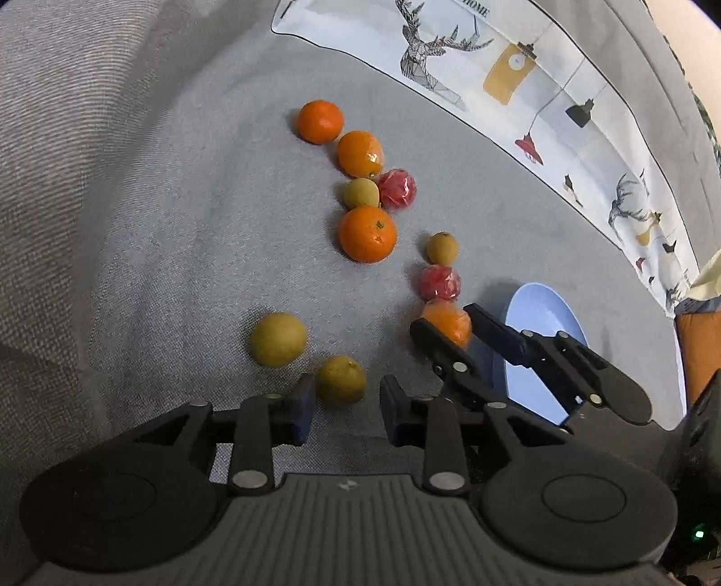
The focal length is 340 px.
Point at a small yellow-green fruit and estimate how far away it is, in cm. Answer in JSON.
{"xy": [340, 379], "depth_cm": 16.0}
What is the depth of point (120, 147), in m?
0.100
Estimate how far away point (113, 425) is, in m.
0.120
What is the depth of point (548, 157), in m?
0.521
